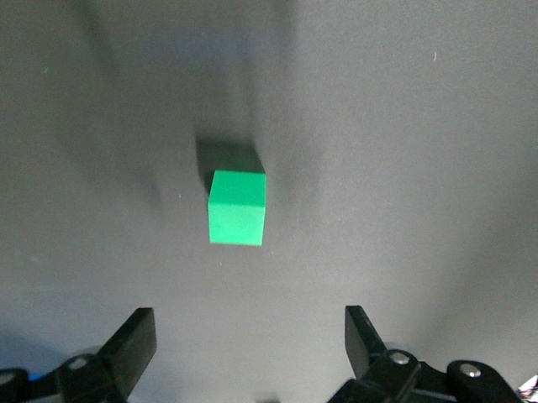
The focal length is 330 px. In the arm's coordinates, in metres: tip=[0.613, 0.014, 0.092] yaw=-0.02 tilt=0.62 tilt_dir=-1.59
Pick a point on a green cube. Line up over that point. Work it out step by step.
Green cube: at (236, 206)
Spot straight below the gripper: (254, 238)
Gap right in the image ≈ -0.009 m
Gap up in the image ≈ 0.027 m
Image right, in the arm's axes = (cos(yaw), sin(yaw)) = (cos(-0.02), sin(-0.02)) = (1.000, -0.020)
Image up, in the arm's axes = (-sin(yaw), cos(yaw)) = (0.020, 1.000)
Move = gap right · image right + gap up · image up = -0.009 · (1.000, -0.020) + 0.027 · (0.020, 1.000) = (-0.008, 0.027) m
New position = tip + move = (0.613, 0.014) + (-0.008, 0.027) = (0.605, 0.041) m
Distance to move = √((-0.008)² + 0.027²) = 0.028 m
Lined up before moving (within 0.02 m)? 0.028 ≥ 0.02, so no
